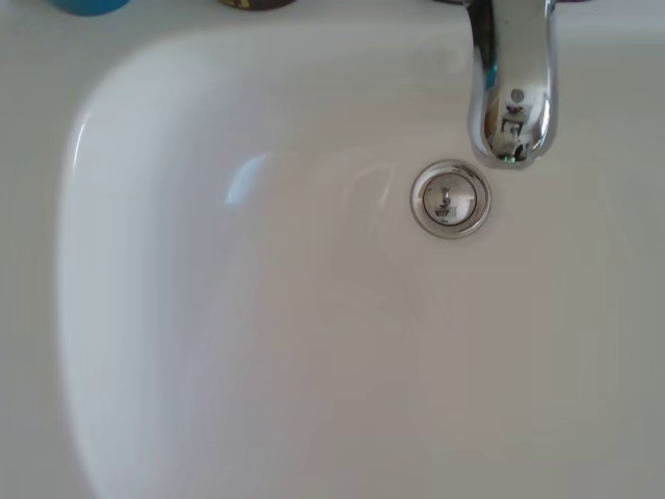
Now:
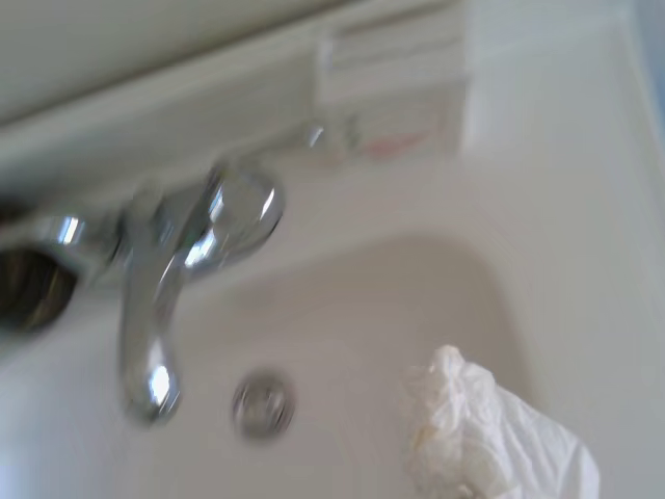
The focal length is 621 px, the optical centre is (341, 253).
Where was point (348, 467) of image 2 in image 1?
[529, 305]
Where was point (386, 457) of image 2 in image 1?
[576, 307]
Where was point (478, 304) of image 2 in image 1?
out of view
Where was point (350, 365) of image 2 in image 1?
[564, 192]
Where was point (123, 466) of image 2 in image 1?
[248, 227]
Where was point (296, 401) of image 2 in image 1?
[484, 215]
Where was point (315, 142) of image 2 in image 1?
out of view
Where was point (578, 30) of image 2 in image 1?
out of view
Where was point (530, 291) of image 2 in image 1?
out of view
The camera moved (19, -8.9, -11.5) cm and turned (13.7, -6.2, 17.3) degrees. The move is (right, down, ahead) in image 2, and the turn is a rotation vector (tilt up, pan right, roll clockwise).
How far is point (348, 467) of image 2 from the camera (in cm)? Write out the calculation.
Same point in image 1: (529, 305)
Lens distortion: small
With the camera's turn undone = (529, 305) rotated by (-13.7, 6.2, -17.3) degrees = (645, 388)
Shift in x = 645 - 348 = 297 px
Pixels from centre = 645 - 341 = 304 px
Depth = (focal length × move right - pixels from centre × move ahead) / shift = (621 × 19 - 304 × (-11.5)) / 297 = (11799 - (-3496)) / 297 = 15295 / 297 = 51.5 cm
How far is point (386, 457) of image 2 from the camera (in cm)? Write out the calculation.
Same point in image 1: (576, 307)
Lens distortion: small
With the camera's turn undone = (576, 307) rotated by (-13.7, 6.2, -17.3) degrees = (696, 376)
Shift in x = 696 - 386 = 310 px
Pixels from centre = 696 - 341 = 355 px
Depth = (focal length × move right - pixels from centre × move ahead) / shift = (621 × 19 - 355 × (-11.5)) / 310 = (11799 - (-4082.5)) / 310 = 15881.5 / 310 = 51.2 cm
